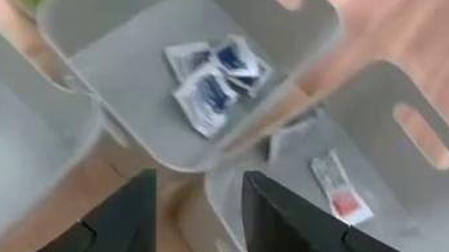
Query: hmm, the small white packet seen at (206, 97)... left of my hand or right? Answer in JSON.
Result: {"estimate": "right"}
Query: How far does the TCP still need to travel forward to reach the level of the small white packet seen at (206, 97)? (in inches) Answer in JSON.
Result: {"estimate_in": 9.0}
